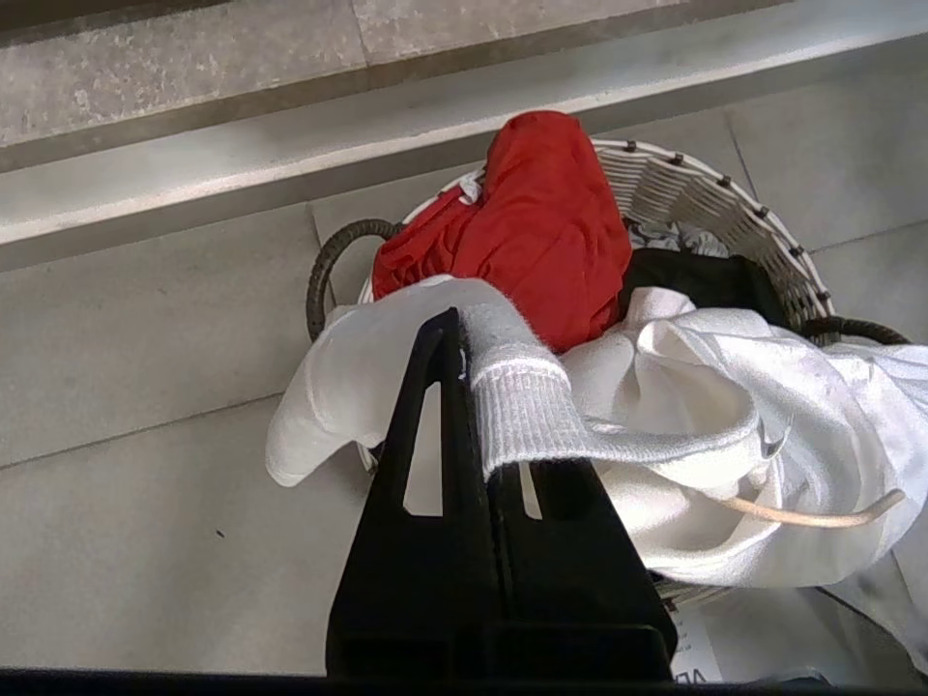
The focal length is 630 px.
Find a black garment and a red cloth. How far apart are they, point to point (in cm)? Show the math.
Black garment: pixel (718, 281), depth ≈ 50.2 cm
Red cloth: pixel (538, 240), depth ≈ 45.2 cm
Gap across the image ≈ 15.7 cm
Depth gap = 50.2 - 45.2 = 5.0 cm
Distance = sqrt(gap across the image^2 + depth gap^2) = sqrt(15.7^2 + 5.0^2) = 16.5 cm
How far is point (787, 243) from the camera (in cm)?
48.2
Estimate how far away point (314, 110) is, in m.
0.637
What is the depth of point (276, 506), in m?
0.750
